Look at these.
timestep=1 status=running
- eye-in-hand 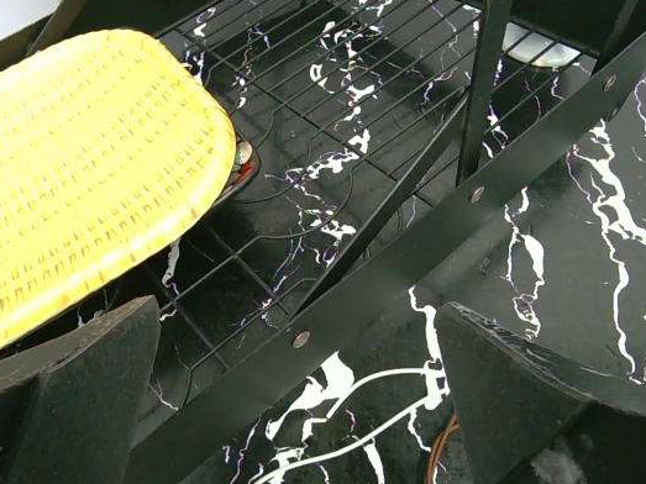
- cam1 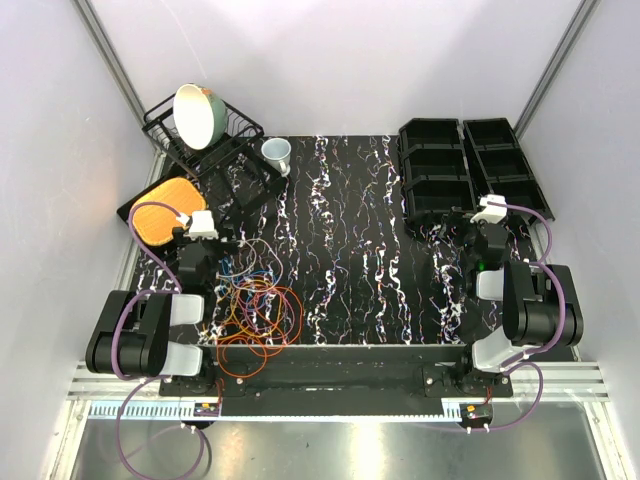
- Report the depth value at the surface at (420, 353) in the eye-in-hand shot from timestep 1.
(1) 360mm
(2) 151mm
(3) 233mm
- (3)
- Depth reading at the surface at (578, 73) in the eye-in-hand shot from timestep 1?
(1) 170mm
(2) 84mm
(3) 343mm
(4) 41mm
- (3)
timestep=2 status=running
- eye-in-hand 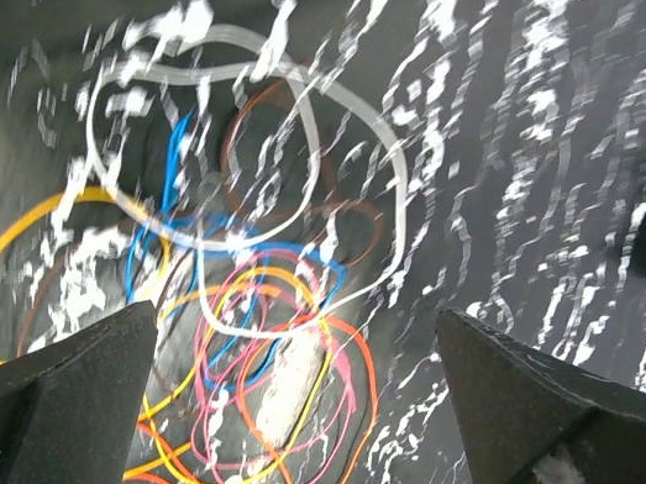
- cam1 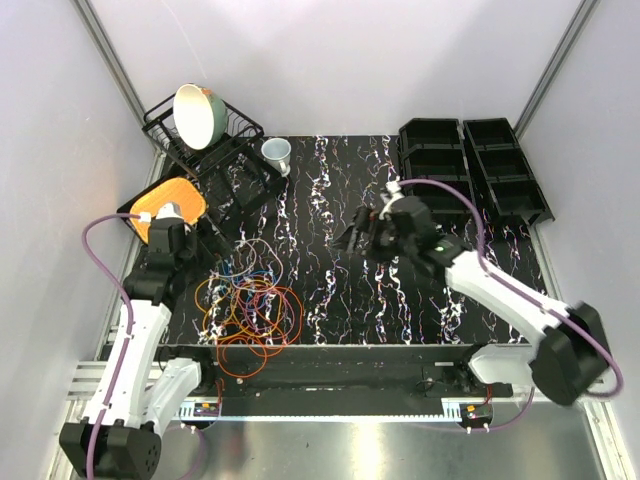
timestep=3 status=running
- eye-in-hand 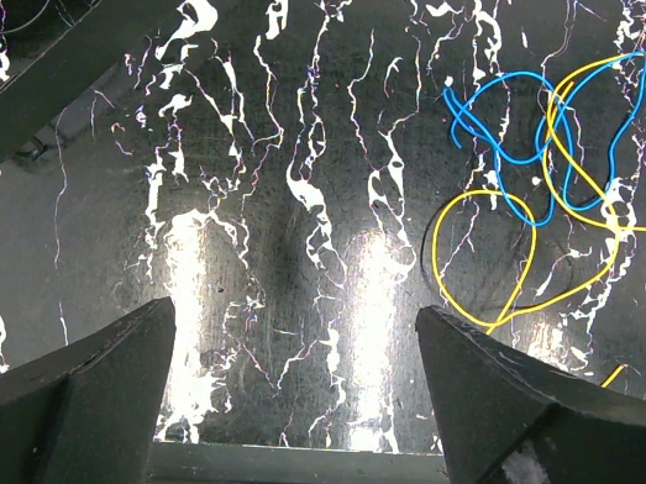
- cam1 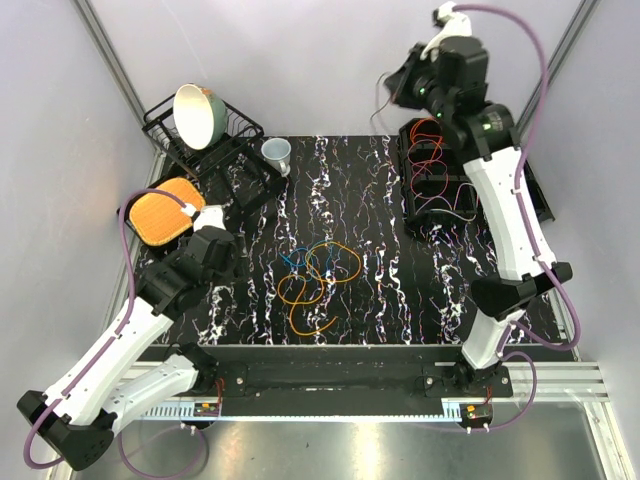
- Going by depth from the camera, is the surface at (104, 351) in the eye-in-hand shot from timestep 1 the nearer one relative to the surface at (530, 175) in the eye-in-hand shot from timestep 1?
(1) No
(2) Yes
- (2)
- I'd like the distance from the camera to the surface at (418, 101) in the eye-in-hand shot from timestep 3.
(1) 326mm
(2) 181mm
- (1)
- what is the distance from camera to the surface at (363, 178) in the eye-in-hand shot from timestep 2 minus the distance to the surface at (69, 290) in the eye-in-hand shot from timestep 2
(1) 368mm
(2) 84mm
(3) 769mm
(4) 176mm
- (2)
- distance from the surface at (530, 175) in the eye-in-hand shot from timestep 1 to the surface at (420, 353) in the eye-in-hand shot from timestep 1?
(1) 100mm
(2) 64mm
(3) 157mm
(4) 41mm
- (1)
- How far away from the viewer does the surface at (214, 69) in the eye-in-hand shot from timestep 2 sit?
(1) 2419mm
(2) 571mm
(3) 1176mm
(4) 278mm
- (4)
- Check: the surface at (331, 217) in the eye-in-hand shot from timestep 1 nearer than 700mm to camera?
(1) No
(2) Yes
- (2)
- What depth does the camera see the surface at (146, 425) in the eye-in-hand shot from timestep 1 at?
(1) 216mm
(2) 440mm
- (1)
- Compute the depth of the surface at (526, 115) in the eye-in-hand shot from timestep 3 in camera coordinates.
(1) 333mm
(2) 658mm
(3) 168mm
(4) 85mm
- (1)
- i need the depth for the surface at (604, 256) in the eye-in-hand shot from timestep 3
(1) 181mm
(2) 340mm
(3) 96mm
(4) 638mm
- (2)
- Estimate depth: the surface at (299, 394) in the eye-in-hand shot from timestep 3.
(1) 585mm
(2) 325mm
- (2)
